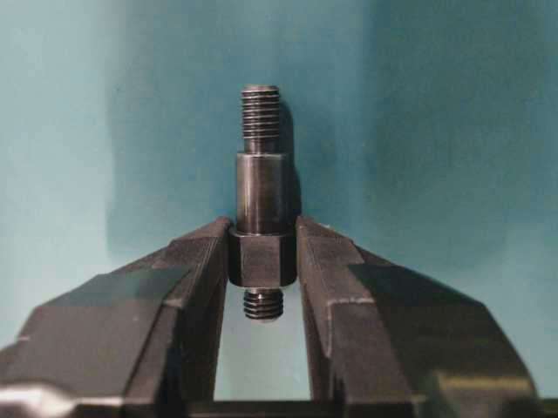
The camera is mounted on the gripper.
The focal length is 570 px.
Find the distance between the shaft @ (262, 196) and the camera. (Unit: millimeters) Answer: roughly 163 millimeters
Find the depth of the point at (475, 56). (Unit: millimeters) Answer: roughly 152 millimeters
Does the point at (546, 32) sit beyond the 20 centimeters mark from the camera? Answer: no
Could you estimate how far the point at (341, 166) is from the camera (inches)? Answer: roughly 6.3 inches
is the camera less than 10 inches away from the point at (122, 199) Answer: yes
